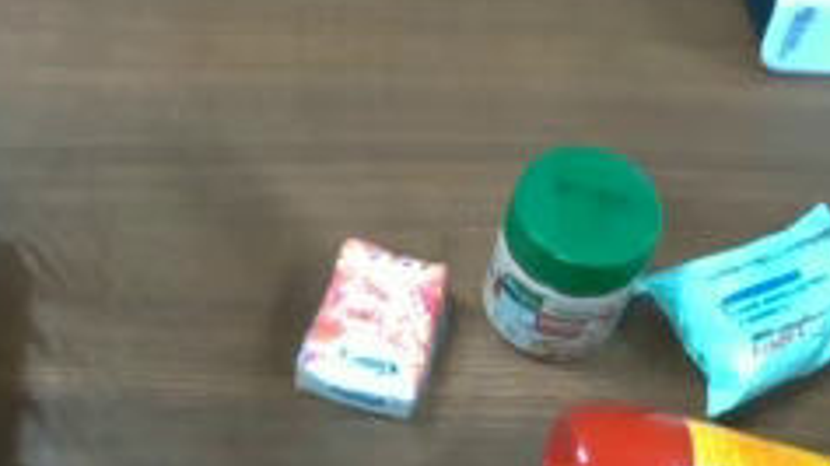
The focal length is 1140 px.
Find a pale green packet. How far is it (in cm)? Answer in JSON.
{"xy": [765, 303], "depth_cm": 54.1}
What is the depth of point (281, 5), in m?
0.659
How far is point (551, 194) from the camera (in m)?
0.495
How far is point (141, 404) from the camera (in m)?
0.515
